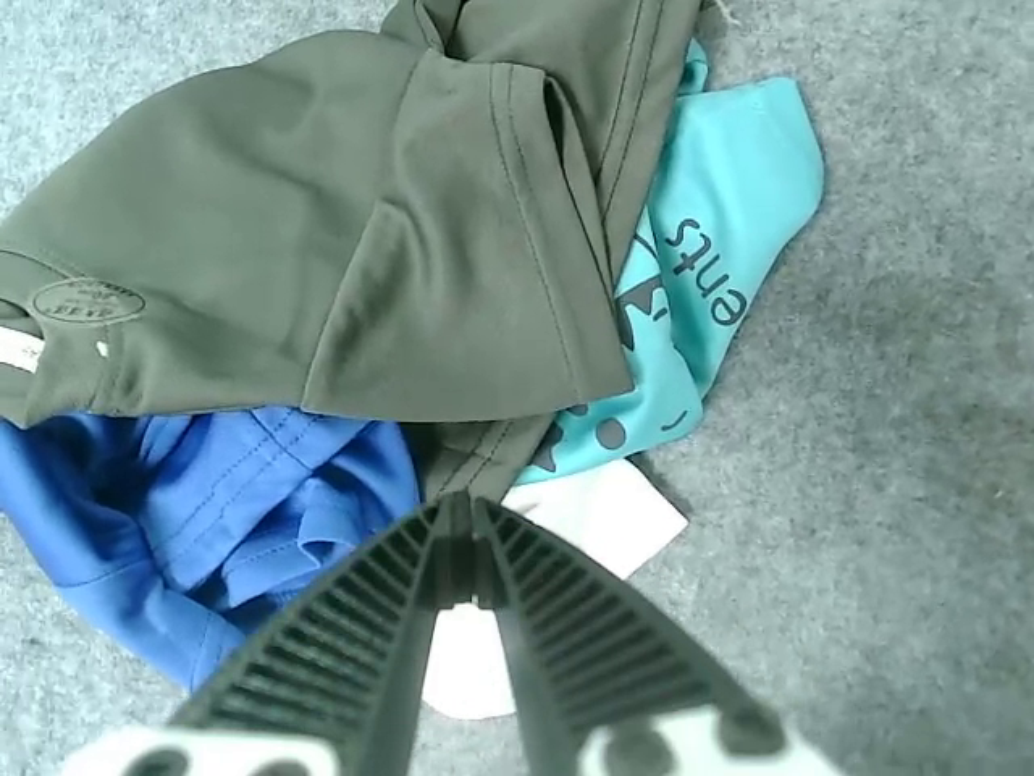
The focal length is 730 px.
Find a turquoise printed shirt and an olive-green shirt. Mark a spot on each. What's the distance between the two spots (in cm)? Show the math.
Turquoise printed shirt: pixel (727, 212), depth ≈ 25.6 cm
Olive-green shirt: pixel (325, 243), depth ≈ 24.4 cm
Offset across the image ≈ 13.9 cm
Depth offset = 25.6 - 24.4 = 1.2 cm
Straight-line distance = √(offset across the image² + depth offset²) = √(13.9² + 1.2²) = 14.0 cm
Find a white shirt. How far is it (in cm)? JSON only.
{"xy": [598, 518], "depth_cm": 25.9}
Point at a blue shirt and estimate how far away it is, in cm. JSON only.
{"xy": [196, 518], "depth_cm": 22.8}
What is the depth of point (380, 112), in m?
0.250
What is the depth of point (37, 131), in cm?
33.2
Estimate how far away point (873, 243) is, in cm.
26.7
